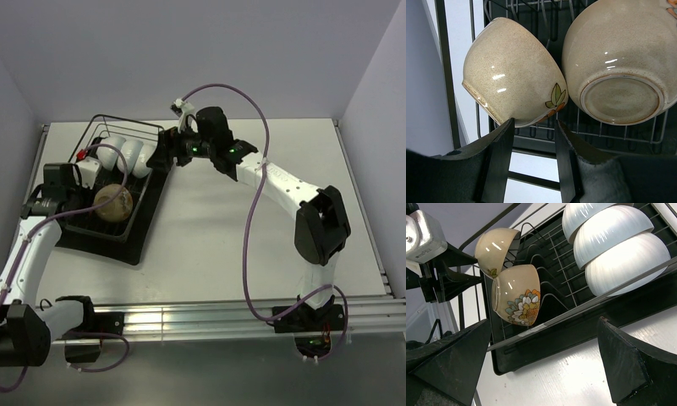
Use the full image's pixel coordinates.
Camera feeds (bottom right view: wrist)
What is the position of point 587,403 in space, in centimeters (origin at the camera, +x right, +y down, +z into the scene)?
(8.3, 17.8, 33.1)

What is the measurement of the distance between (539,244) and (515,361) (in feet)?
0.903

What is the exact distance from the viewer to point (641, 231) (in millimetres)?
227

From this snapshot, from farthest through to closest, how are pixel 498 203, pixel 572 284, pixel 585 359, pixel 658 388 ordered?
pixel 498 203
pixel 572 284
pixel 585 359
pixel 658 388

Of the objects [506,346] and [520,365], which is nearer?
[520,365]

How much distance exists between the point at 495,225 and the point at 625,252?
490mm

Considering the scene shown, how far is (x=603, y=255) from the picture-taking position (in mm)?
237

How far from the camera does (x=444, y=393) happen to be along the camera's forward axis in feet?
0.292

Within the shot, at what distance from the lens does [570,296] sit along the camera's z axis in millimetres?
370

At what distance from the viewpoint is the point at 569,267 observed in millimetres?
395

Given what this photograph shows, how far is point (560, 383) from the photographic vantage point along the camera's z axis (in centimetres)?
36.6

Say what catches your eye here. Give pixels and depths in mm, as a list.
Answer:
- topmost white bowl (597, 205): 250 mm

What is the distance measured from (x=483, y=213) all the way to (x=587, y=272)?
43.9cm

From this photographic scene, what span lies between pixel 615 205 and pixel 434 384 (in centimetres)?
28.2

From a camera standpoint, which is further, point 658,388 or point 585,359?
point 585,359

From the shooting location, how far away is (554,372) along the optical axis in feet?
1.244

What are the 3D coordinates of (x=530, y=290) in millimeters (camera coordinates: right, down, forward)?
(-18, -22, 300)

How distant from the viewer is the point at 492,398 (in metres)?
0.439
